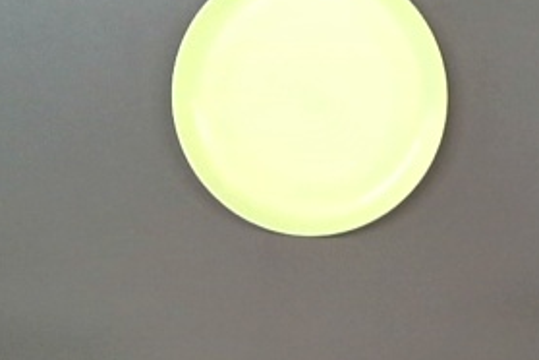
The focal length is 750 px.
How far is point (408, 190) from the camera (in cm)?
51.9
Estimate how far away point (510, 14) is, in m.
0.51
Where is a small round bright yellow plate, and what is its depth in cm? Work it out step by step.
Location: (308, 68)
Edge pixels: (172, 96), (447, 96)
Size in pixels = 447 − 172 = 275 px
Real size ≈ 18.6 cm
Distance from the camera = focal length × real size / size in pixels = 750 × 18.6 / 275 = 50.7 cm
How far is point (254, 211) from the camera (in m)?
0.53
